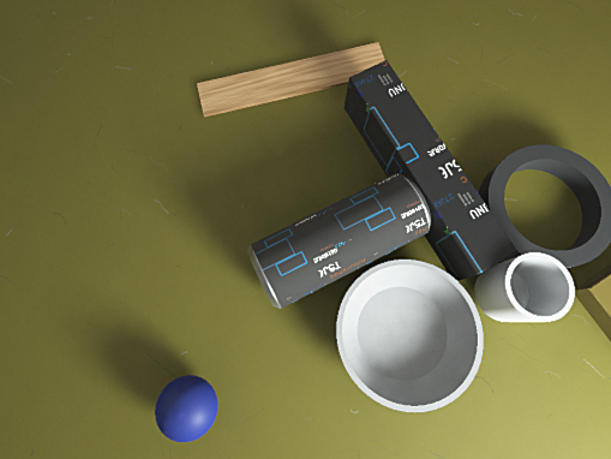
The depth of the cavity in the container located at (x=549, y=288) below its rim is 53 mm.
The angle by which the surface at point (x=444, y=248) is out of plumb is 0 degrees.
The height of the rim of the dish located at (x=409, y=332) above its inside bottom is 25 mm.
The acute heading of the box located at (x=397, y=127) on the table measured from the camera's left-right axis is 62 degrees.
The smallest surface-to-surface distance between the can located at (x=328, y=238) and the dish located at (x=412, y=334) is 5 mm.
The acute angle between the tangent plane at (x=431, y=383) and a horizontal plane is 54 degrees.
